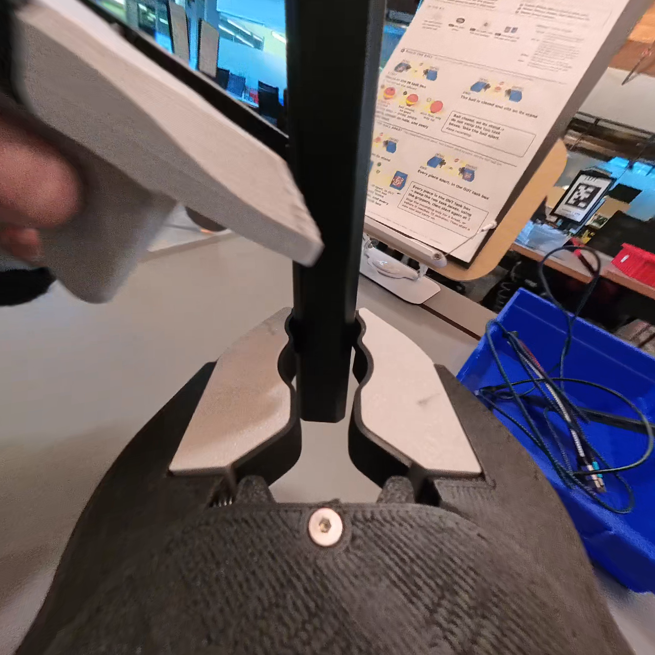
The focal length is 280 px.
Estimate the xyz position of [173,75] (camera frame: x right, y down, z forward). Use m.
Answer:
(-0.055, -0.090, 0.102)

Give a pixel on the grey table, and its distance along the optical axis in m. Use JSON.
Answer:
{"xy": [134, 357], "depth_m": 0.248}

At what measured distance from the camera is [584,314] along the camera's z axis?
1.76m

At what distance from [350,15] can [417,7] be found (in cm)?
737.7

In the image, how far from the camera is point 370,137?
3.07 inches

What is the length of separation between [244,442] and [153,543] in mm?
24

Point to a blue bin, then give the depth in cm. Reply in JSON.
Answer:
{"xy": [609, 539], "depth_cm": 20.5}

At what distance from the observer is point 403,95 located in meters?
0.47

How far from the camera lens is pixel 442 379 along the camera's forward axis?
0.09 m

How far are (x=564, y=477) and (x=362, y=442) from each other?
0.24m

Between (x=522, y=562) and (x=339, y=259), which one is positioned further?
(x=339, y=259)

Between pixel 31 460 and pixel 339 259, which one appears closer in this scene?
pixel 339 259

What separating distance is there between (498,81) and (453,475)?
59.3cm

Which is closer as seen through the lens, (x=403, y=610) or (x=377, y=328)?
(x=403, y=610)

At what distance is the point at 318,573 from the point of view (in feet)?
0.15

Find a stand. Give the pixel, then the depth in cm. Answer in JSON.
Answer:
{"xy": [327, 203], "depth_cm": 8.5}

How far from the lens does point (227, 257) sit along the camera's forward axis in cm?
44.4

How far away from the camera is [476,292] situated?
2.79 m

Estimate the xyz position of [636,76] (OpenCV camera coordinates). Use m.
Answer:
(5.197, -4.221, 4.818)

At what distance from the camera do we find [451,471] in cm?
6.3
